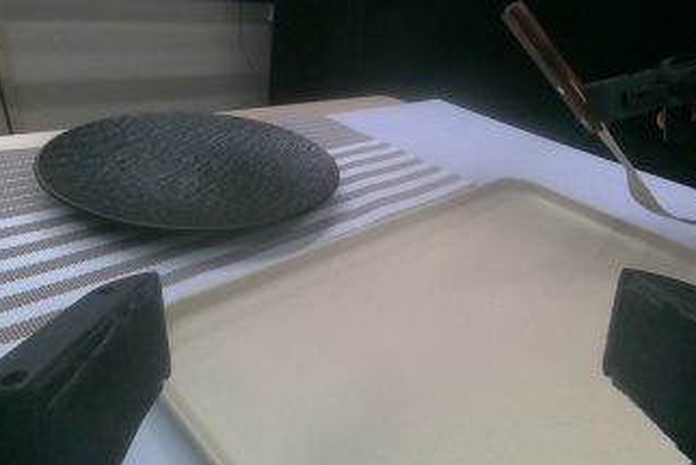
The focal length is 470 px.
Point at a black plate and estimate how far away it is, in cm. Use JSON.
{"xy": [178, 169], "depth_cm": 36.2}
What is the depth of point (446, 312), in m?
0.27
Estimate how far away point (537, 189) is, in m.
0.43
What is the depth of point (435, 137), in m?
0.55
